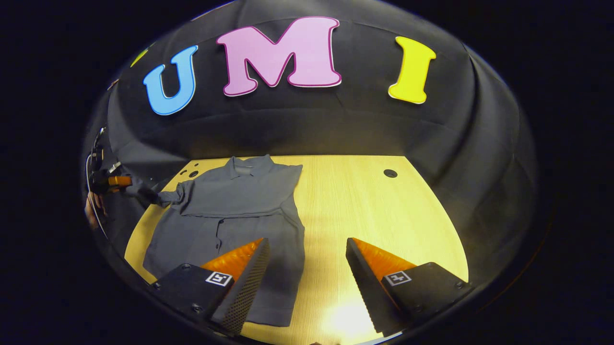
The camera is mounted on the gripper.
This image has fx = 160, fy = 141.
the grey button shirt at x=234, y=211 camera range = 40 cm
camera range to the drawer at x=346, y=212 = not found
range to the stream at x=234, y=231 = not visible
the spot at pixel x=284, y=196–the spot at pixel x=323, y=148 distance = 29 cm
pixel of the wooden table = x=373, y=211
